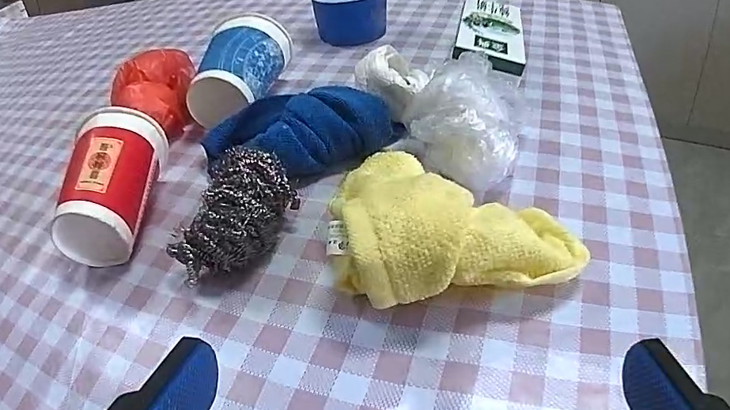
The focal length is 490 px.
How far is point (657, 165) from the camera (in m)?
0.293
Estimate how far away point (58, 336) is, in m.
0.204
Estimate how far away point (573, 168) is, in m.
0.292
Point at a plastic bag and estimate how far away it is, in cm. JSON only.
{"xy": [468, 115], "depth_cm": 25.9}
